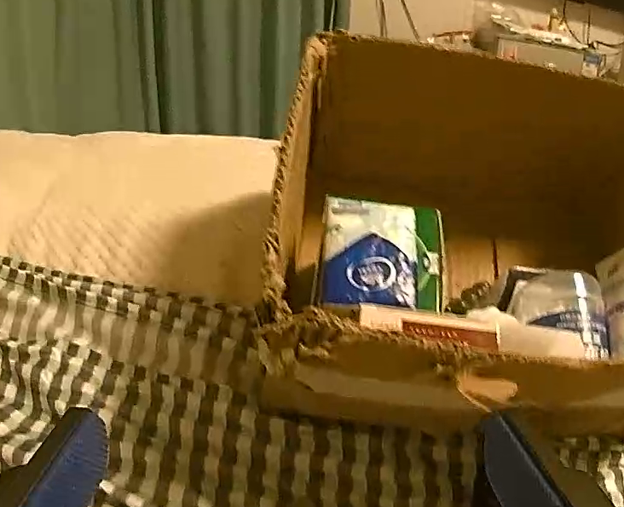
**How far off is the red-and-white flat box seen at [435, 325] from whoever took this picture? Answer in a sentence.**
Its depth is about 254 millimeters.

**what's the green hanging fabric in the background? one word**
curtain

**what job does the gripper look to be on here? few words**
handling items in an open container

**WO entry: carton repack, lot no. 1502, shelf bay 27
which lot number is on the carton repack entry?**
lot no. 1502

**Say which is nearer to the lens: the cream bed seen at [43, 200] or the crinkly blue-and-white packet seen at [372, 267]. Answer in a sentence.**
That's the crinkly blue-and-white packet.

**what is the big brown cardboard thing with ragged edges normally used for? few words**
storing or shipping goods

